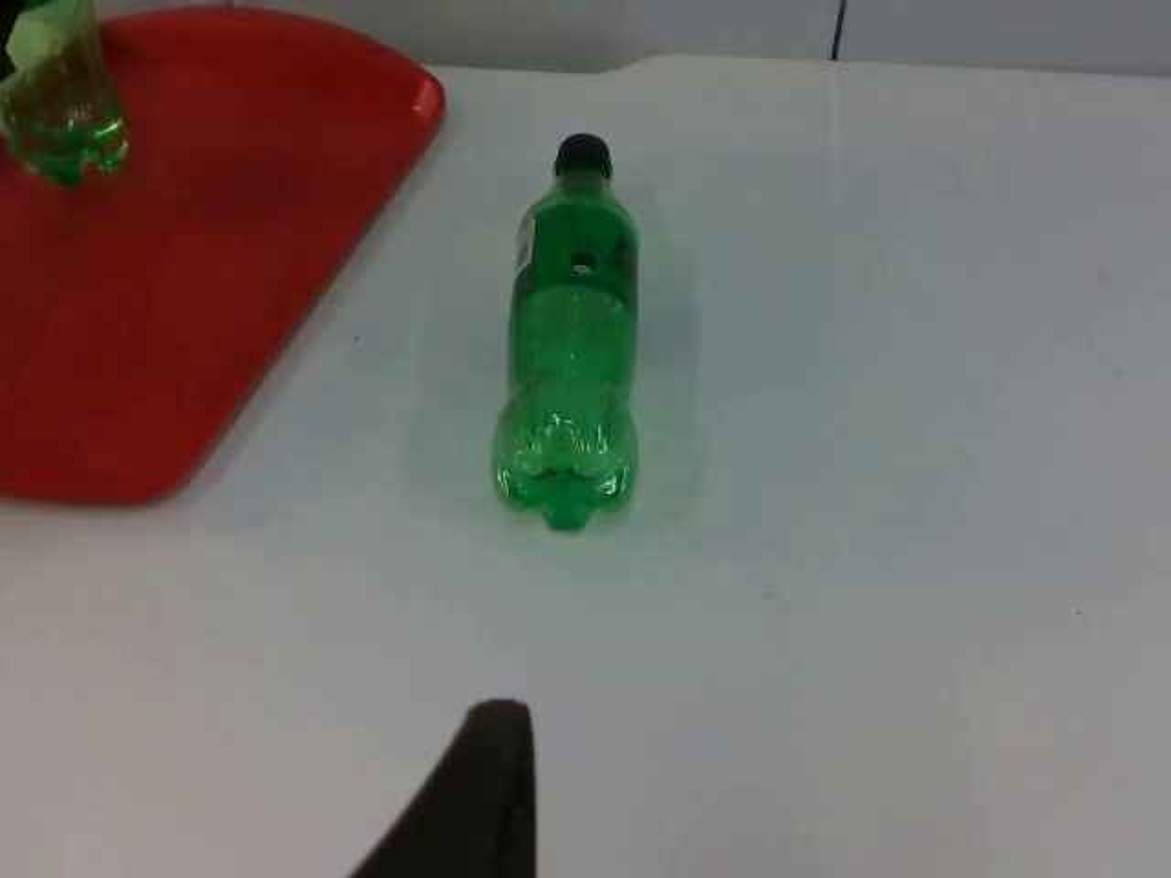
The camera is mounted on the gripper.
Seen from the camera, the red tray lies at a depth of 22.6 inches.
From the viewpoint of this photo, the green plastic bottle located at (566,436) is 17.7 inches away.
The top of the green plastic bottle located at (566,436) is 2.4 inches above the table.
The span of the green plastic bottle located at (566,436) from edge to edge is 2.2 inches.
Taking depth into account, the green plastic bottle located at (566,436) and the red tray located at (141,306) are 10.3 inches apart.
